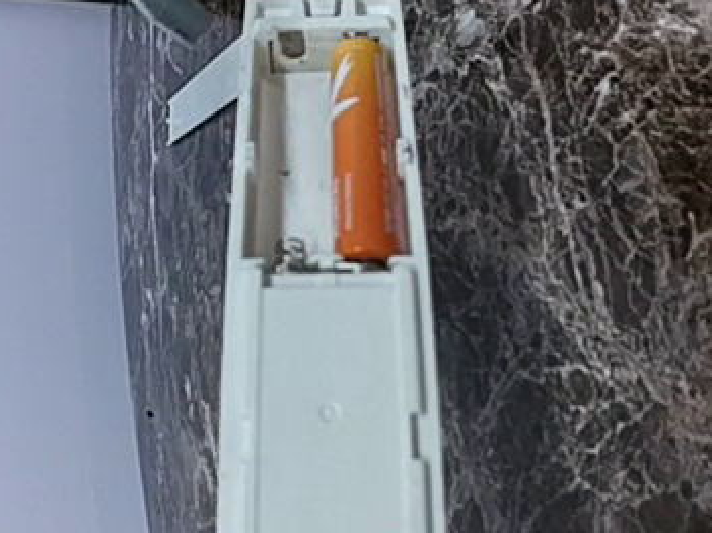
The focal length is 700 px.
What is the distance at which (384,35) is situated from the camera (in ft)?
0.396

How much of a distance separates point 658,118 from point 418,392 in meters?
0.075

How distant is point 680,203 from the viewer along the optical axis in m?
0.120

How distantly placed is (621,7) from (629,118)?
24 millimetres

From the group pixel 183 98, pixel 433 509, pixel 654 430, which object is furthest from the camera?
pixel 183 98

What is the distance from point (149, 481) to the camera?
1.620 feet

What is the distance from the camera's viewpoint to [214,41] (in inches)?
14.07

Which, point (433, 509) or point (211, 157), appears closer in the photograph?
point (433, 509)

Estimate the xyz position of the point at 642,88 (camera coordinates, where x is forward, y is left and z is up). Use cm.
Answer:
(12.7, -5.7, 3.5)

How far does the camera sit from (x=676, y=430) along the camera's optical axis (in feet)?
0.394

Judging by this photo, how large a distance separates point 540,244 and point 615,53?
4.6 centimetres

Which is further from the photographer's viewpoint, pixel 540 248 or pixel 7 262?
pixel 7 262

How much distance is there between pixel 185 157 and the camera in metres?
0.400

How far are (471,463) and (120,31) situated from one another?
57.7 cm

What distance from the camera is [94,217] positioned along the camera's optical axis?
0.626 metres

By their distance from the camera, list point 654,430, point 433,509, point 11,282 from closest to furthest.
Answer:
point 433,509
point 654,430
point 11,282

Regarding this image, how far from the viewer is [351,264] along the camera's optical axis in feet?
0.336

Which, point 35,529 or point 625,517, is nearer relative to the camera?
point 625,517

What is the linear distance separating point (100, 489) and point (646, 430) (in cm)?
51.2

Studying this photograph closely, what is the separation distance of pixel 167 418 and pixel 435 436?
387mm

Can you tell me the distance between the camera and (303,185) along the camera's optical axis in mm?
111

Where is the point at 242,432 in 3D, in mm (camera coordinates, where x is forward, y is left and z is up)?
(88, 15, -22)

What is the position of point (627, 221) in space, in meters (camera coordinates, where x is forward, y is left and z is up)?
(0.132, -0.054, 0.009)
